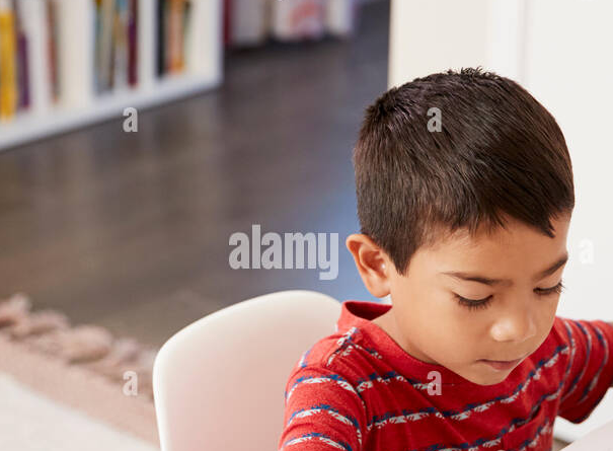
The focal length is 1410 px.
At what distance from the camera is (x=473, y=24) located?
257 cm

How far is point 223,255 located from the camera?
338cm

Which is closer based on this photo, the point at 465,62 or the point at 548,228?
the point at 548,228

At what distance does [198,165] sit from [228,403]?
2.70 m

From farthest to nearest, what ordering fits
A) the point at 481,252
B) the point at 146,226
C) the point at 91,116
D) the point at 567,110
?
the point at 91,116
the point at 146,226
the point at 567,110
the point at 481,252

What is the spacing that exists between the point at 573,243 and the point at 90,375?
38.6 inches

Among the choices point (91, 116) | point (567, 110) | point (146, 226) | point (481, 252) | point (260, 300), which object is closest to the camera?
point (481, 252)

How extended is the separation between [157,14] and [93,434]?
2.17 m

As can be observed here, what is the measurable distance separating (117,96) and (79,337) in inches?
61.7

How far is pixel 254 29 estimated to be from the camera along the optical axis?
202 inches

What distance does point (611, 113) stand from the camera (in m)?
2.40

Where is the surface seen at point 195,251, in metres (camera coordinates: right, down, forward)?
(-0.27, 0.06, 3.39)

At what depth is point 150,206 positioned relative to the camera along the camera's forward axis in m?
3.66

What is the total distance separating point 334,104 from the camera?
4.49 meters

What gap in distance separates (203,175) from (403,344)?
8.93 ft

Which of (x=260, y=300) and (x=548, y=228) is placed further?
(x=260, y=300)

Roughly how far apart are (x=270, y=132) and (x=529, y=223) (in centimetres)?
315

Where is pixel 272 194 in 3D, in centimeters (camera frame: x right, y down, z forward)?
(-9, -8, 376)

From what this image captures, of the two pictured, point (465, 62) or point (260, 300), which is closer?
point (260, 300)

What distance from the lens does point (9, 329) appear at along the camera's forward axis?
297 cm

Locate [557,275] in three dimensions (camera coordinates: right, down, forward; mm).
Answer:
(204, 40, 1146)

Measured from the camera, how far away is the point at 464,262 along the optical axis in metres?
1.11

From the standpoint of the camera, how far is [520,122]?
1151mm
